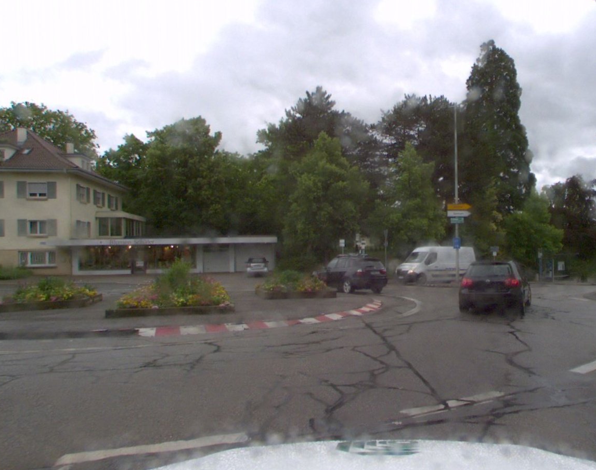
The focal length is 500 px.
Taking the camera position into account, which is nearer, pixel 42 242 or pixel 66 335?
pixel 66 335

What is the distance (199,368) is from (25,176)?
45.0 metres

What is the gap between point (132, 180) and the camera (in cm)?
6314

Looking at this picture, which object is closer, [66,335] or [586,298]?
[66,335]

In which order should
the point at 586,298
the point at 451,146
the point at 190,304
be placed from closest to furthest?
1. the point at 190,304
2. the point at 586,298
3. the point at 451,146

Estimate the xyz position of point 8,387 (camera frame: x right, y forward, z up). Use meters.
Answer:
(-3.41, 6.63, -1.83)

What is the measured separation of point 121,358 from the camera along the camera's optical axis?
27.2 ft

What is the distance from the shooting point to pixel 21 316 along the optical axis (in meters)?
14.6

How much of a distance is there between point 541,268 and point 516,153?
15.4 m

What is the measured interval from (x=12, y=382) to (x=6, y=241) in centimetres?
4420

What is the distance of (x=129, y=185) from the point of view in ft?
210

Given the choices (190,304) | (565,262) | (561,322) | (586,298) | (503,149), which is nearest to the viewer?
(561,322)

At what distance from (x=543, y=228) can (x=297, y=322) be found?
138ft

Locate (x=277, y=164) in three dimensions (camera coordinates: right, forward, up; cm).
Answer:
(-163, 5363, 718)

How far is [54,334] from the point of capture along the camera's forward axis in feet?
36.6

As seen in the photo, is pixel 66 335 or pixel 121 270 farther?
pixel 121 270

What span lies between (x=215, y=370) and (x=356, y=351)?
2.32 meters

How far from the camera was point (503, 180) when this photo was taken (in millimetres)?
55188

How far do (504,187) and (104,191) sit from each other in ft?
137

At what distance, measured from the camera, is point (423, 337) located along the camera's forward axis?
9312mm

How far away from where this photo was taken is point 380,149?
5128 centimetres

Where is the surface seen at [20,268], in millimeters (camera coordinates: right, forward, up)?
(-22153, 45084, -2803)

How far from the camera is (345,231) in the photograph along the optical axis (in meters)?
37.2
